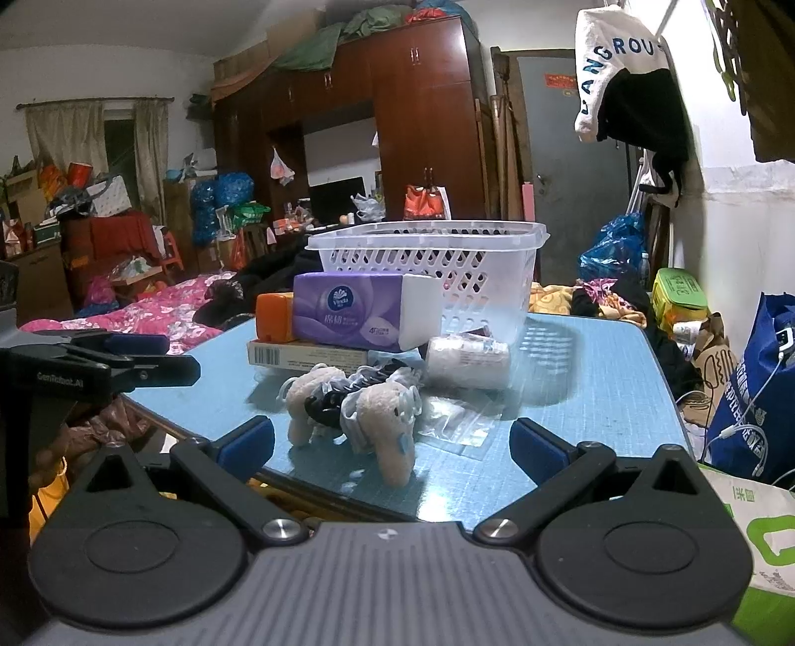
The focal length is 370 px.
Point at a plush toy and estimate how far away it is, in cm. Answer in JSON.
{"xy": [379, 416], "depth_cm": 20.8}
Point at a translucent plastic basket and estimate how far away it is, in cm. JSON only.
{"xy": [484, 261], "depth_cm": 36.1}
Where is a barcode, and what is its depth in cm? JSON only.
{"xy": [263, 355], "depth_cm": 34.9}
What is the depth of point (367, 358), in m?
0.340
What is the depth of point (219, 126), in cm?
313.4
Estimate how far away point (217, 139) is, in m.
3.201
